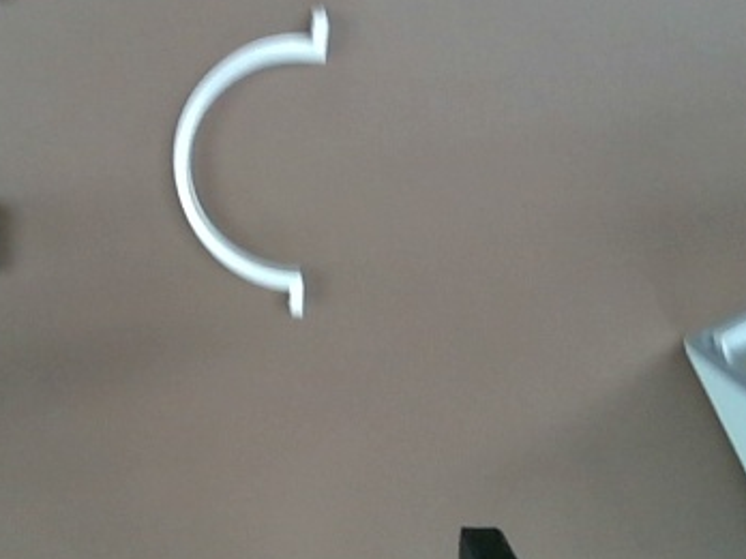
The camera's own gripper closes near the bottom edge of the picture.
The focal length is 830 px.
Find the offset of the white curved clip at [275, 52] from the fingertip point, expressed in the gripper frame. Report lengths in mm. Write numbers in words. Right by thirteen millimetres, up by one hundred forty-five millimetres, forward by three hundred seventy-nine millimetres.
